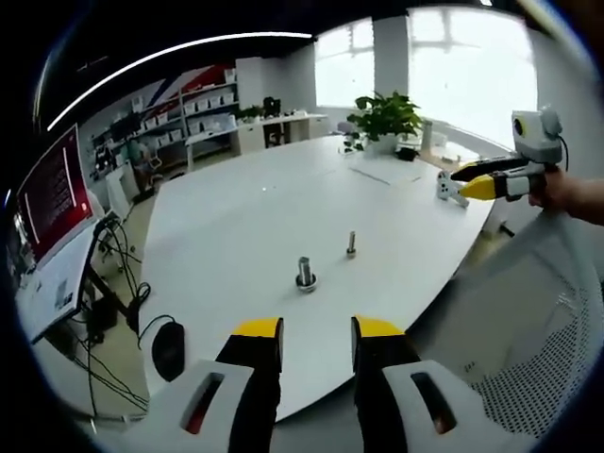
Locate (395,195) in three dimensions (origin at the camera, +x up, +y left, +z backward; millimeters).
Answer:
(110, -270, -614)

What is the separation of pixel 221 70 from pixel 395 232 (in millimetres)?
6219

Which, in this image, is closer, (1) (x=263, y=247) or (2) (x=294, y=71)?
(1) (x=263, y=247)

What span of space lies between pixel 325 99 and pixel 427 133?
11.919ft

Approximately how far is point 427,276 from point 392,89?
2974mm

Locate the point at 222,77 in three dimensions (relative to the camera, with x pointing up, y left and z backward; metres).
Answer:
(4.197, 2.546, -3.913)

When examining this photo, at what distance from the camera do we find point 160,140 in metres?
3.824

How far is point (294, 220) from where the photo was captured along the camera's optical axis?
0.520 meters

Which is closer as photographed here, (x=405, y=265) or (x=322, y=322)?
(x=322, y=322)

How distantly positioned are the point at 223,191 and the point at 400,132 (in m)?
0.899

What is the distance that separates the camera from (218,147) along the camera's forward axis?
4575mm

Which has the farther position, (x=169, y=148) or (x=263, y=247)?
(x=169, y=148)

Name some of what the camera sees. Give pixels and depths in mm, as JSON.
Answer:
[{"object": "large white table", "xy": [236, 217], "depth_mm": 547}, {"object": "plant", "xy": [382, 106], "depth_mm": 893}]

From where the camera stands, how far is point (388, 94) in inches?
91.07

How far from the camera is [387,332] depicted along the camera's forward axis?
3.33 inches

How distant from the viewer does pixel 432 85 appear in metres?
1.791

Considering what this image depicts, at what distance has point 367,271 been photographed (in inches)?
14.62

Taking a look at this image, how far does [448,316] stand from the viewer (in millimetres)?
268
